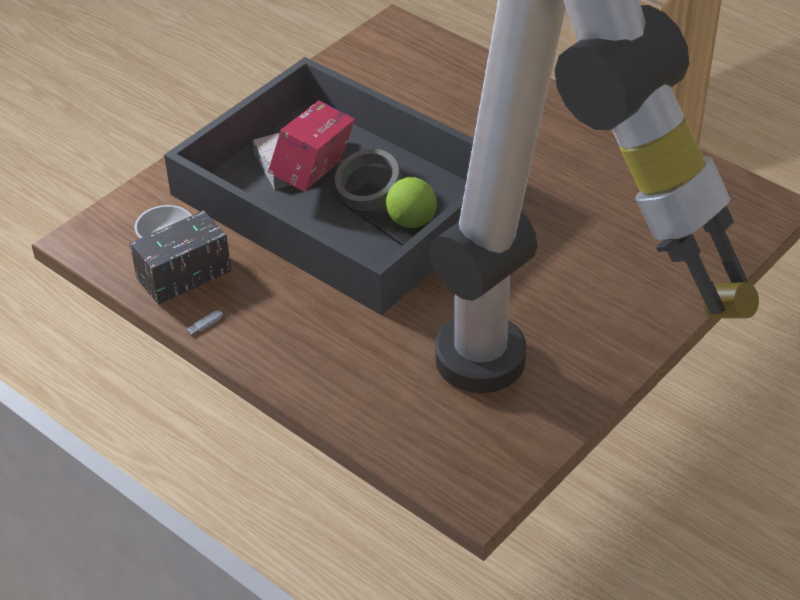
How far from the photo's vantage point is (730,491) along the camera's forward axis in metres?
2.822

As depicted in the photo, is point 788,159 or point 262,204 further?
point 788,159

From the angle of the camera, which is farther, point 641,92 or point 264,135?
point 264,135

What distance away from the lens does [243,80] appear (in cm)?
377.2

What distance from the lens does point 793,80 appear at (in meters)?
3.730

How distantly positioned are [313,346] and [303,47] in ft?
6.687

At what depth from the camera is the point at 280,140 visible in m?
2.087

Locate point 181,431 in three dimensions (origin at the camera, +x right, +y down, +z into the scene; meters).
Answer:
(-0.430, 0.258, 2.952)

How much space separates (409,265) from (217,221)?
0.314 meters

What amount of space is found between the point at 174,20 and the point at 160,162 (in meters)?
1.824

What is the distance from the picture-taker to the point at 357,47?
2.439m

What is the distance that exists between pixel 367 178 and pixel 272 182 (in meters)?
0.139

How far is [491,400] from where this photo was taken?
189.1 centimetres

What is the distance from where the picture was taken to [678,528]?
2.763 meters

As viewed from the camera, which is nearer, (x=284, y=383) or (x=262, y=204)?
(x=284, y=383)

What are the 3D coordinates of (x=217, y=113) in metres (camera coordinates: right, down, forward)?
(-0.447, -0.457, 3.677)

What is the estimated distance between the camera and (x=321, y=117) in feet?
7.024
